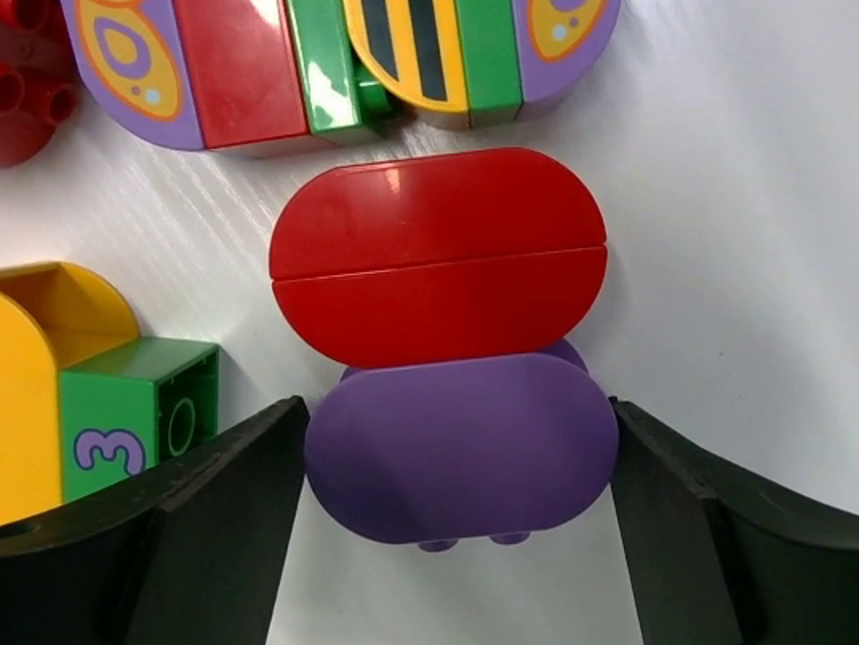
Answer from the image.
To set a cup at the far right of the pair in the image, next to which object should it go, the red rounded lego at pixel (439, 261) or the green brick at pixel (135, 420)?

The red rounded lego.

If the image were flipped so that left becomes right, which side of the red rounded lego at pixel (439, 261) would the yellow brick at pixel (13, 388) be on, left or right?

Right.

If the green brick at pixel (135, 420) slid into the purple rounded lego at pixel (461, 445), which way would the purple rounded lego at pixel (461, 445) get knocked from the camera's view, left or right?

Right.

